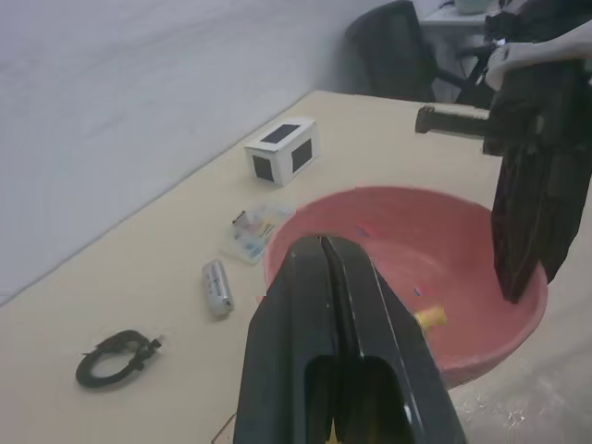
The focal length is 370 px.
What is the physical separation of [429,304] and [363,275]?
0.551ft

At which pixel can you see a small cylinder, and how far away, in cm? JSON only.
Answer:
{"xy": [217, 288], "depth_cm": 38.4}

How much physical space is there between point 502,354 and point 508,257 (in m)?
0.060

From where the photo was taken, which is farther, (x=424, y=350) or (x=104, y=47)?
(x=104, y=47)

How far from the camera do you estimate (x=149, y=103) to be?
1.920ft

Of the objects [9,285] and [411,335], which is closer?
[411,335]

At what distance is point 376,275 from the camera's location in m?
0.073

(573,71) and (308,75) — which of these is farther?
(308,75)

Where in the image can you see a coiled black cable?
(116, 355)

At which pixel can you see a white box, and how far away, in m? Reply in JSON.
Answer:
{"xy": [284, 151], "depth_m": 0.533}

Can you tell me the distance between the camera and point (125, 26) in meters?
0.521

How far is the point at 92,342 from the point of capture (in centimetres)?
38.0

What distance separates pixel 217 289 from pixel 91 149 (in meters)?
0.322

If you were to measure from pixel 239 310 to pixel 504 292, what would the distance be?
0.864 ft

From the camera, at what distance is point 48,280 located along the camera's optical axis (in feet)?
1.610

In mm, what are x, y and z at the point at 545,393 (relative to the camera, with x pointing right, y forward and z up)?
(193, 274, -132)

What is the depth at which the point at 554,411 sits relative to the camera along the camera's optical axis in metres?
0.264

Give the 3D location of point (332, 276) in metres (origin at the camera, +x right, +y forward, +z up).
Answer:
(0.007, 0.072, -0.011)

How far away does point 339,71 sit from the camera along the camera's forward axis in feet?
3.023

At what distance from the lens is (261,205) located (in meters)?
0.540
